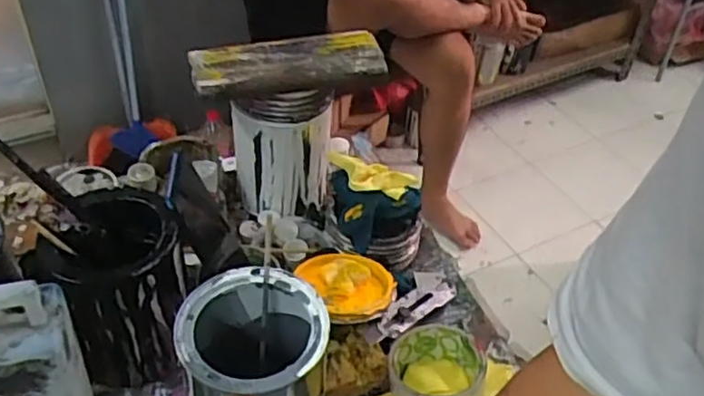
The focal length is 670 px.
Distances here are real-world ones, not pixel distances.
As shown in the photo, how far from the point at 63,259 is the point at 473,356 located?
0.368 m

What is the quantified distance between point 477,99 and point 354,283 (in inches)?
66.46

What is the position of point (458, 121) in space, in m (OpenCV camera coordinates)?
(0.287, -0.205, 1.811)

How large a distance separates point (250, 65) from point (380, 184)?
18.1cm

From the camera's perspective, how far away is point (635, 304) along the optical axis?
302 millimetres

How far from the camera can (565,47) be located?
2.433 meters

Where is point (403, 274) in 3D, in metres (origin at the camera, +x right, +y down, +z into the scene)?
(0.056, 0.083, 0.733)

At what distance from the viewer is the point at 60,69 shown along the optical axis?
2.043m

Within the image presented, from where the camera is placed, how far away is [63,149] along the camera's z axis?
226.2 centimetres

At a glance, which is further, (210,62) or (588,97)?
(588,97)

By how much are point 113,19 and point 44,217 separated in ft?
5.446

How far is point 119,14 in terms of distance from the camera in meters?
2.035

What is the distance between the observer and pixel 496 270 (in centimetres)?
184.5

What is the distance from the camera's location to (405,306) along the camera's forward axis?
2.187 feet

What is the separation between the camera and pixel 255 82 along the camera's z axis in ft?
2.194

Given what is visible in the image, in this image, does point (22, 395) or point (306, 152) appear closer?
point (22, 395)

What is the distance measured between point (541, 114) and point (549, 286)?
0.769m

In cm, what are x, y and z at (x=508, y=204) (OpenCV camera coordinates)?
(50.1, 2.1, 215.5)

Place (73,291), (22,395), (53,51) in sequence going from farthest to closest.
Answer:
(53,51)
(73,291)
(22,395)

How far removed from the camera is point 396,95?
2.135 metres

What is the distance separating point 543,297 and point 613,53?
122.5 cm

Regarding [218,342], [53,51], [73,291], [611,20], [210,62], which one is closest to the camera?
[73,291]

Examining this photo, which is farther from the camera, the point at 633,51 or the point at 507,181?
the point at 633,51
